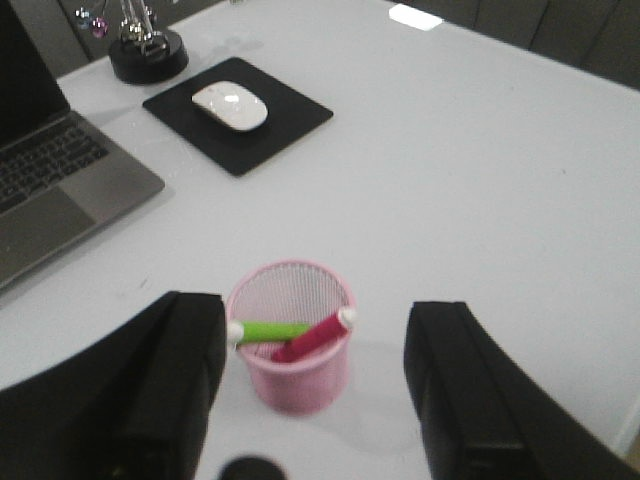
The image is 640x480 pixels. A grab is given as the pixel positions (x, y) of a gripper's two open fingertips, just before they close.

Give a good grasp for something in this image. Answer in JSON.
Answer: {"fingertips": [[219, 134], [269, 112]]}

